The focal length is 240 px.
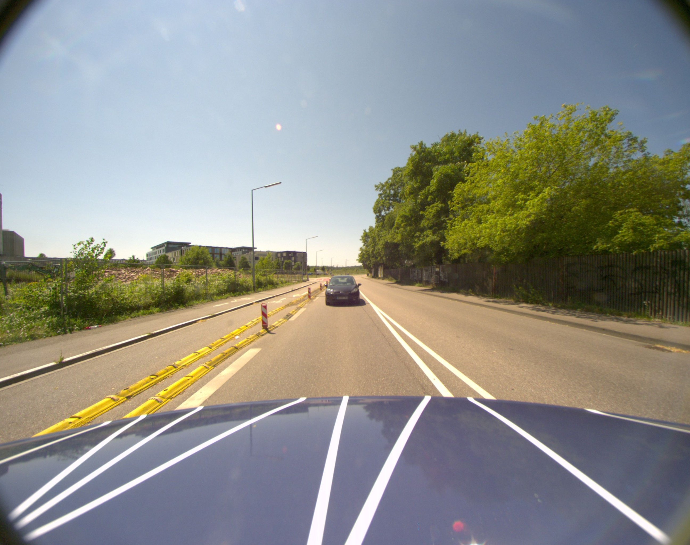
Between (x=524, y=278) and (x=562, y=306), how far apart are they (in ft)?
7.53

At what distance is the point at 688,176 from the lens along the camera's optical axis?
9666 millimetres

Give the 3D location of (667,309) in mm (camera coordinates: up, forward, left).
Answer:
(-970, 6939, -9197)

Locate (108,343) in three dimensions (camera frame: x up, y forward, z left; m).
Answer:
(-1.68, 5.98, 5.87)

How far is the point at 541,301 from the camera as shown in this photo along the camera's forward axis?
34.1 ft

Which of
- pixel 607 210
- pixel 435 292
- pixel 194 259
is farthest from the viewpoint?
pixel 194 259

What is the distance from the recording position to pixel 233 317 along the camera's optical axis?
995 centimetres

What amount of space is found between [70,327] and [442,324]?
10.8m

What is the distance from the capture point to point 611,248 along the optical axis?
776 cm

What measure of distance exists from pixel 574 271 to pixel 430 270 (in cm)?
1294

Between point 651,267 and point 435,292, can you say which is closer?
point 651,267

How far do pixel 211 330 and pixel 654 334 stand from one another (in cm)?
1212

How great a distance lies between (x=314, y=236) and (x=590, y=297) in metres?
42.9

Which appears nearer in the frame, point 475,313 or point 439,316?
point 439,316

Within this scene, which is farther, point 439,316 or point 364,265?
point 364,265

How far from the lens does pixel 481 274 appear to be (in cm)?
1522

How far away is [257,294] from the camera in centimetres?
1921

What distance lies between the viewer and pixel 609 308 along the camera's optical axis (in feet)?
27.3

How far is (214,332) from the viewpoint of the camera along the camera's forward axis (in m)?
7.25

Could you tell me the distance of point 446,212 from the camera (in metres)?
18.5

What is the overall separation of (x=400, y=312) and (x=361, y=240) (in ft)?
166

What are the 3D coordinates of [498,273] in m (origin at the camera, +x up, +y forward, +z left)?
(0.10, 13.63, -8.58)

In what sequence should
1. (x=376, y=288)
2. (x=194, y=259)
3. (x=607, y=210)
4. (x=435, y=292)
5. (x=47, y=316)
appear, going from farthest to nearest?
(x=194, y=259), (x=376, y=288), (x=435, y=292), (x=607, y=210), (x=47, y=316)
